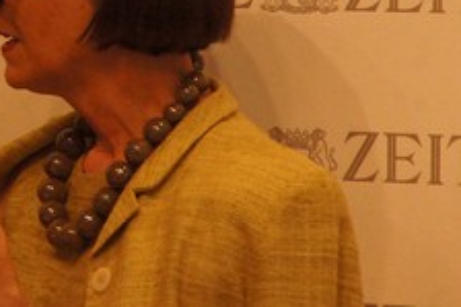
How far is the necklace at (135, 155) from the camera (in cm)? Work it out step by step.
Edge pixels: (196, 52), (49, 244)
Actual span ~ 21.8 cm
Apparent span = sqrt((196 - 49)**2 + (244 - 52)**2) = 242 px
Focal length ~ 7820 px
Depth = focal length * actual span / apparent span = 7820 * 21.8 / 242 = 704.4 cm
